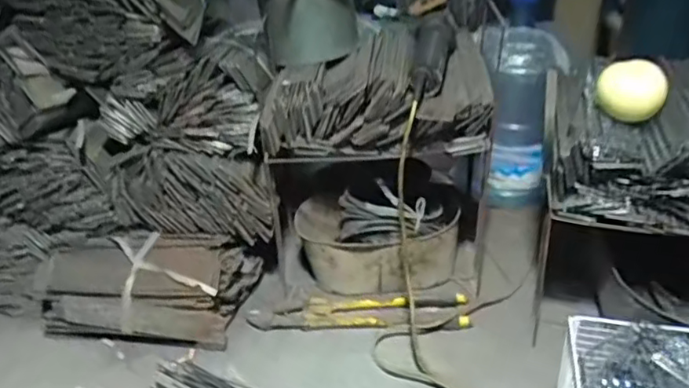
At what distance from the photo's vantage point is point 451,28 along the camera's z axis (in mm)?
1098

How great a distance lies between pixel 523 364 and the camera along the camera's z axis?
1078mm

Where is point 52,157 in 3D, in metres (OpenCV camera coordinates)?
(-0.528, -0.066, 1.111)

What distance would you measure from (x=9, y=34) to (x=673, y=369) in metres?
1.09

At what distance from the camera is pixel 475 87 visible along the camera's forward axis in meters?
1.05

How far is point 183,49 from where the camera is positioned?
1045mm

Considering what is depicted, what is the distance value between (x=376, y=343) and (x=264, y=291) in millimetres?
263

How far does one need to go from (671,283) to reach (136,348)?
1.17 meters

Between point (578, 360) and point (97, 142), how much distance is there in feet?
2.89

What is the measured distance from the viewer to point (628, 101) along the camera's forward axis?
952mm

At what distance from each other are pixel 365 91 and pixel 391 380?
494mm

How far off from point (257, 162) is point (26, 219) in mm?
460

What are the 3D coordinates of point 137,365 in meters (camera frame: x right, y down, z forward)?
(-0.377, 0.313, 1.123)

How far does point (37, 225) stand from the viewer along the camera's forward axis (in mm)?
1171

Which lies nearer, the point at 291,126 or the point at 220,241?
the point at 291,126

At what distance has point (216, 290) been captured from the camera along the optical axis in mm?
1094

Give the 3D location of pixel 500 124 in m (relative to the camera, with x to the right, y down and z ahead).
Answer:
(0.319, -0.142, 1.260)

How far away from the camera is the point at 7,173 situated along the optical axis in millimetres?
1122

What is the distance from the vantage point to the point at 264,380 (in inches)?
42.34
